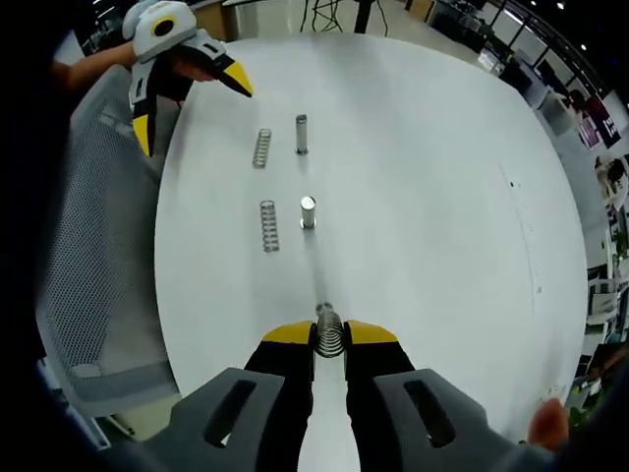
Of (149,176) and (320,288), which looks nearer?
(320,288)

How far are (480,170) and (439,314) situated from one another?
244mm

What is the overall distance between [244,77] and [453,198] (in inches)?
11.86

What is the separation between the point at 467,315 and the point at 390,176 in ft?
0.668

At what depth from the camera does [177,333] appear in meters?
0.174

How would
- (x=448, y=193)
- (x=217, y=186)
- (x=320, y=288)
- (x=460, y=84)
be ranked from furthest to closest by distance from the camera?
(x=460, y=84)
(x=448, y=193)
(x=217, y=186)
(x=320, y=288)

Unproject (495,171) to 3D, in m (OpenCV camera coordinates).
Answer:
(0.316, -0.113, 0.271)

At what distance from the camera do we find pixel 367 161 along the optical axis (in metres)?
0.244

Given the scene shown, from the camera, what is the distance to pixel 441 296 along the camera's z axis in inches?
8.15

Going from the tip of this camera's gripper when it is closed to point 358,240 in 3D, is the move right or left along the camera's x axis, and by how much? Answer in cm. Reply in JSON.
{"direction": "right", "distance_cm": 3.3}

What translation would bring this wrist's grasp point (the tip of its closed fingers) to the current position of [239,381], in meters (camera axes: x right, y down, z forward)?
(-0.031, -0.014, -0.074)

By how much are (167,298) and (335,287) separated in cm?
19.4

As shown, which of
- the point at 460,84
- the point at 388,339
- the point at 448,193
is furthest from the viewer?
the point at 460,84

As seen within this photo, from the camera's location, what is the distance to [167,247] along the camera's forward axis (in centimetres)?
19.9

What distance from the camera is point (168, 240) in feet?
0.658

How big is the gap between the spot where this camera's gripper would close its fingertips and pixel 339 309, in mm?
74

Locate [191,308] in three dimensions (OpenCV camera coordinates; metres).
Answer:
(-0.144, 0.082, 0.184)

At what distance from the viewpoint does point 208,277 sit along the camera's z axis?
0.638 feet

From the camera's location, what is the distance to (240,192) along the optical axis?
0.222 meters

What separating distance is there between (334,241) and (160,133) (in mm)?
323

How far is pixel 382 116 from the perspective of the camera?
0.885ft

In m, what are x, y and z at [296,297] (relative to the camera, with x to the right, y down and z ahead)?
(-0.026, 0.063, 0.197)

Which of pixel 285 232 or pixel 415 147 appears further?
pixel 415 147

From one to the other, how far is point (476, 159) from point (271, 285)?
14.46 inches

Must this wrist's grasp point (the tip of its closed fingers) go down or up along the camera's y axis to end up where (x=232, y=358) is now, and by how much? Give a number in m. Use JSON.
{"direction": "down", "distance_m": 0.069}

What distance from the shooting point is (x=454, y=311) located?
0.203 m

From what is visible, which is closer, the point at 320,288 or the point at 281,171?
the point at 320,288
